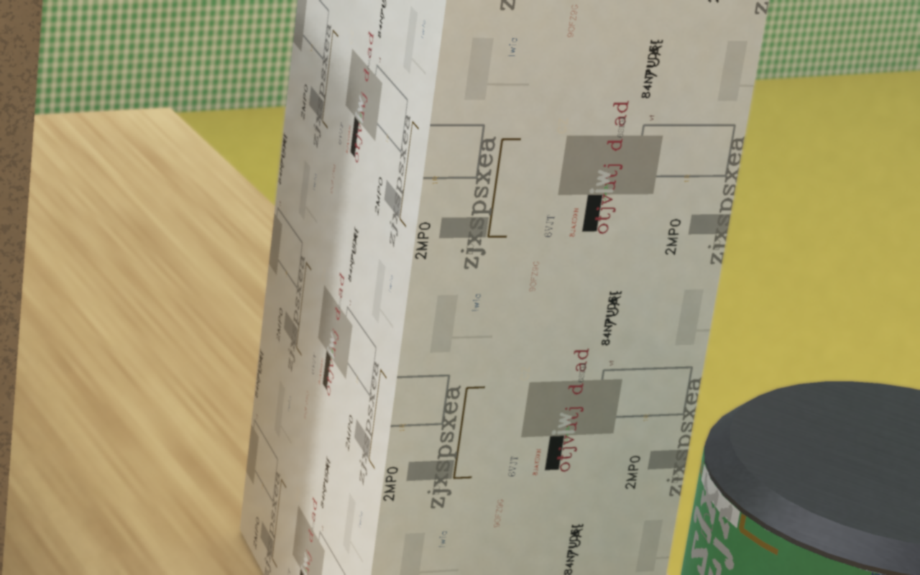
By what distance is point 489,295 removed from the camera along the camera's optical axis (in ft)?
1.852

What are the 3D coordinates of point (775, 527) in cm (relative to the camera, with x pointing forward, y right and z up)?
(48.4, 5.5, -4.2)

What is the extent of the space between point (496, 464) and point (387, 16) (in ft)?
0.318

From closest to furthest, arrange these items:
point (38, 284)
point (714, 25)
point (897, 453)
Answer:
point (897, 453), point (714, 25), point (38, 284)

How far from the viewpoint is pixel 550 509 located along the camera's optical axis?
1.942 ft

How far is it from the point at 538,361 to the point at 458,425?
0.021 metres

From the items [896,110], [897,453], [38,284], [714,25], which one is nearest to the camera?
[897,453]

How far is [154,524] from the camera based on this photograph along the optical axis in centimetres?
67.6

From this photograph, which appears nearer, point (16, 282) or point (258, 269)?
point (16, 282)

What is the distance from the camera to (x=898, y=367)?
9.573 feet

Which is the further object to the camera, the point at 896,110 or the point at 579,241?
the point at 896,110

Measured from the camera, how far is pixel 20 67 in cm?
54.9

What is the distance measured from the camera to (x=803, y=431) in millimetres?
512

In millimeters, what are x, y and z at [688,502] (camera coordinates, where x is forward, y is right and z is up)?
(2569, 213, -199)

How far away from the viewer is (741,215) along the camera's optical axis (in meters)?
3.272

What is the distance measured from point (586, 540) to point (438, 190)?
94 mm

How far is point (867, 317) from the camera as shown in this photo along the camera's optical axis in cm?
303.3

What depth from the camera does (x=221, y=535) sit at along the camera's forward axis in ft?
2.215

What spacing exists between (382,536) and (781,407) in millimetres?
102

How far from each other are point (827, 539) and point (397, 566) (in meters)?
0.132

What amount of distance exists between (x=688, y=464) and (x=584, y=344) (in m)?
2.079

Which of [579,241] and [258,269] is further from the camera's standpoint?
[258,269]

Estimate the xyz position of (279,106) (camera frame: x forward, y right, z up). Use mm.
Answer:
(3412, -223, 224)
